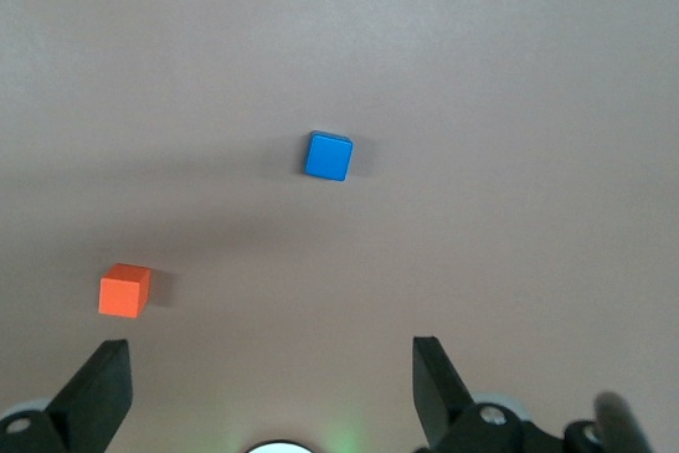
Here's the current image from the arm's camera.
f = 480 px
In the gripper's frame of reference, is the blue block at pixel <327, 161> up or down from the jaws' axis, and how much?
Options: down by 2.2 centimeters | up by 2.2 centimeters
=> up by 2.2 centimeters
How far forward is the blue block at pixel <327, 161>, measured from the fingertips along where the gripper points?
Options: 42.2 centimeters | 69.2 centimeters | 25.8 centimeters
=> 42.2 centimeters
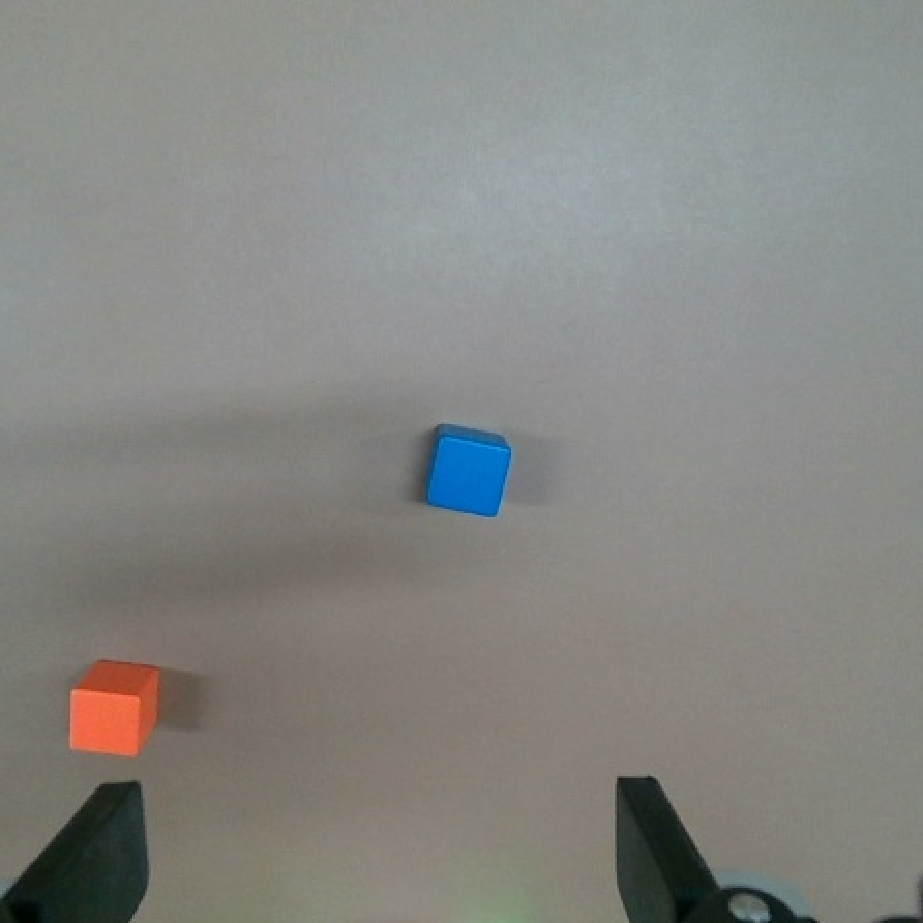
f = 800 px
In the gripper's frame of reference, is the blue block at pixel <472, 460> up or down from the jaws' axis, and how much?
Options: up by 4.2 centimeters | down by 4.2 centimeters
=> up by 4.2 centimeters
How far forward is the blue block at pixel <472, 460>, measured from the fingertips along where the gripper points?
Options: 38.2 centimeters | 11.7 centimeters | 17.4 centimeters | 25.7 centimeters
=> 38.2 centimeters
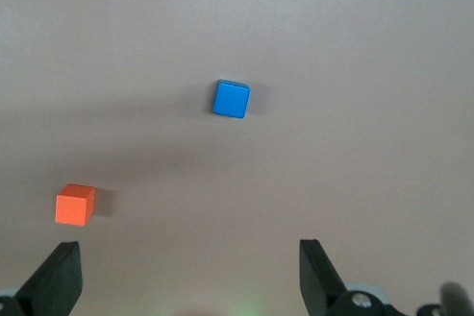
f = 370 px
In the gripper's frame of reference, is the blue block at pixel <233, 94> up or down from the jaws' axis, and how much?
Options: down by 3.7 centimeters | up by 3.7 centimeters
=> up by 3.7 centimeters
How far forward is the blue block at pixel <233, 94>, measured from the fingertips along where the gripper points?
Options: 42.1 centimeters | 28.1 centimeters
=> 42.1 centimeters
